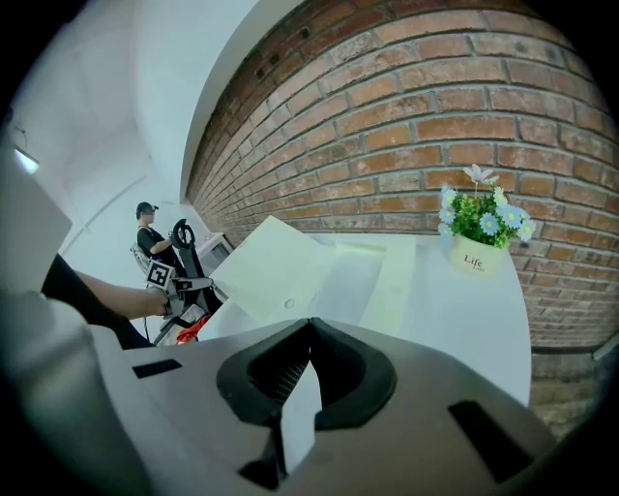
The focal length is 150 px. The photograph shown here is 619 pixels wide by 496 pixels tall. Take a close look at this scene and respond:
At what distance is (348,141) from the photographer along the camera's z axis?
1.100 feet

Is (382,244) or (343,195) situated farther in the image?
(343,195)

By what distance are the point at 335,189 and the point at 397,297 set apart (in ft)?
1.205

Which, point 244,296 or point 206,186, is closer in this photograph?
point 244,296

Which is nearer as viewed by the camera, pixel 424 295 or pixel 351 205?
pixel 424 295

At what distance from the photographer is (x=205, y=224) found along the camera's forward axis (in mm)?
2017

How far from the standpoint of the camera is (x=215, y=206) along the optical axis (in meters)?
1.252

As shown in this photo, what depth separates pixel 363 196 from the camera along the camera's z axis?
420 mm

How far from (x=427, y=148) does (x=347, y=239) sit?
35.6cm

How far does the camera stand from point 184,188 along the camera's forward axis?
1282mm

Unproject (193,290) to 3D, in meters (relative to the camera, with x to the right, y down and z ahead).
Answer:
(-0.336, 0.119, 0.350)

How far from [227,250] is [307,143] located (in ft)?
5.750

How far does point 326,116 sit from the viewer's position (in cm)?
31.5

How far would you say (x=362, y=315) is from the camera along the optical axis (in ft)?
0.925

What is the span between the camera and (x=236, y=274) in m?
0.425

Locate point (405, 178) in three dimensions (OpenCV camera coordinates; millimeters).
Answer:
(244, -179, 315)

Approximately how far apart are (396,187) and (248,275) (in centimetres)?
49.5

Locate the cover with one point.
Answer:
(276, 267)
